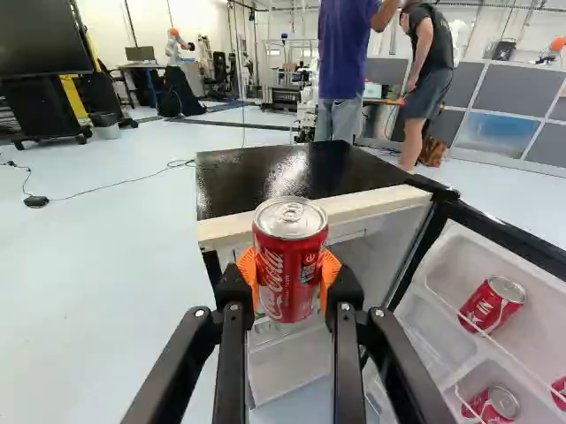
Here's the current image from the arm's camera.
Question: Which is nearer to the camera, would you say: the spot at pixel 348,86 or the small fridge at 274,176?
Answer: The small fridge at 274,176

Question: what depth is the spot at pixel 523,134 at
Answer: 264.8 cm

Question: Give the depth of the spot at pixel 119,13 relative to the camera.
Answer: 467.3 cm

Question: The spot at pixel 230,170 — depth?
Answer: 49.6 cm

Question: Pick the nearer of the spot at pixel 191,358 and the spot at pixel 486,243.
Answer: The spot at pixel 191,358

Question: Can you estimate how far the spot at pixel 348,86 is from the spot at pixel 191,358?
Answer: 194.8 cm

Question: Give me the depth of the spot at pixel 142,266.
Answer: 124.7 cm

